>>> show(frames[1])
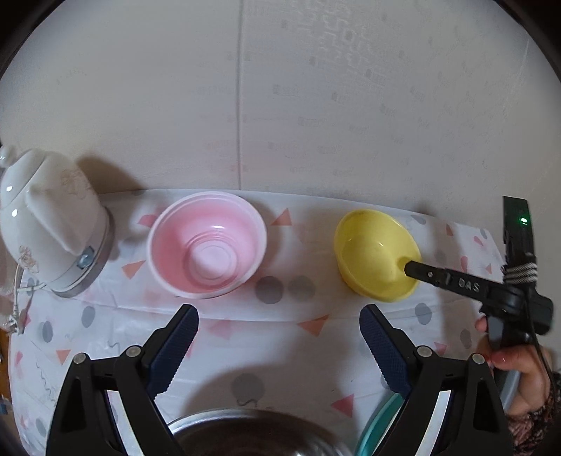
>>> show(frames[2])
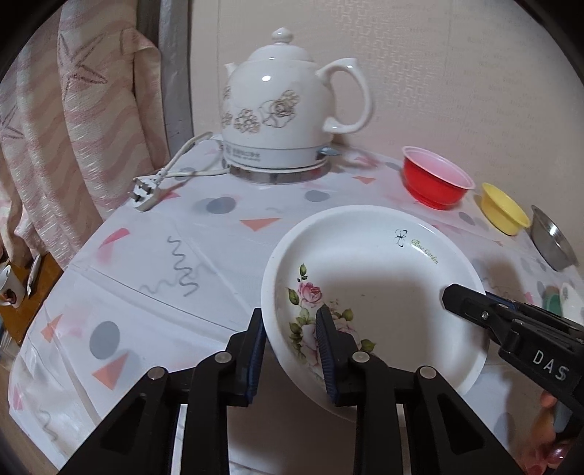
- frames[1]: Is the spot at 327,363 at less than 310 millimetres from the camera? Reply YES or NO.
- YES
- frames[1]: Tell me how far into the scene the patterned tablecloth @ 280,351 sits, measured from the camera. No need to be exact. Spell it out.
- One hundred eighty-seven millimetres
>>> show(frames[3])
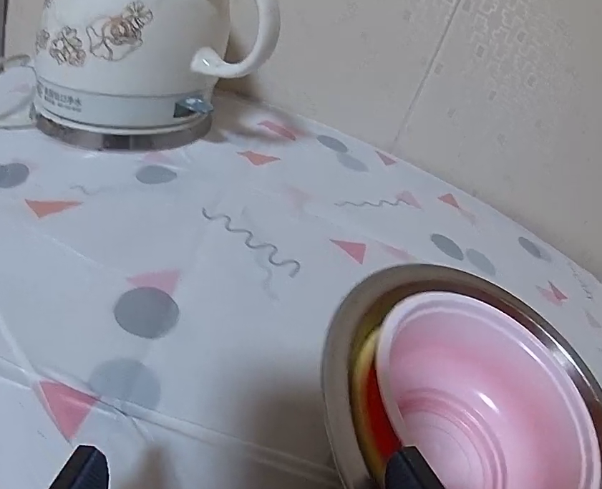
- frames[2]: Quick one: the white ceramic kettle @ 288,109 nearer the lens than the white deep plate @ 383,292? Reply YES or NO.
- NO
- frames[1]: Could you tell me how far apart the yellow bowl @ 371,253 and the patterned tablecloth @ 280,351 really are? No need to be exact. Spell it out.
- One hundred fifty-eight millimetres
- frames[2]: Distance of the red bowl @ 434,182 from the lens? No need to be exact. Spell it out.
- Two hundred sixteen millimetres
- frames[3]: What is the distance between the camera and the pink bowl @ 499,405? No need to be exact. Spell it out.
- One hundred eighty-seven millimetres
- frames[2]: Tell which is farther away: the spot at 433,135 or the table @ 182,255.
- The spot at 433,135
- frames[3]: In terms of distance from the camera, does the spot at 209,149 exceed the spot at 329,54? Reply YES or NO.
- NO
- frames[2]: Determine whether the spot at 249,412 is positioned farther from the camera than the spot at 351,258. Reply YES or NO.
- NO
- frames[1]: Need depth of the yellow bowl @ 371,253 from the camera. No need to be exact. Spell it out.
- Two hundred fifty millimetres
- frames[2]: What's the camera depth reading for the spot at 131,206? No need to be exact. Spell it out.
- Two hundred fourteen millimetres
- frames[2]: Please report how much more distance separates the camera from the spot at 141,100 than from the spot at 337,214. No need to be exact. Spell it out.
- One hundred ten millimetres
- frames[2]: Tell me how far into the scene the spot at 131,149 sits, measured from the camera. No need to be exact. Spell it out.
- Two hundred ninety-seven millimetres
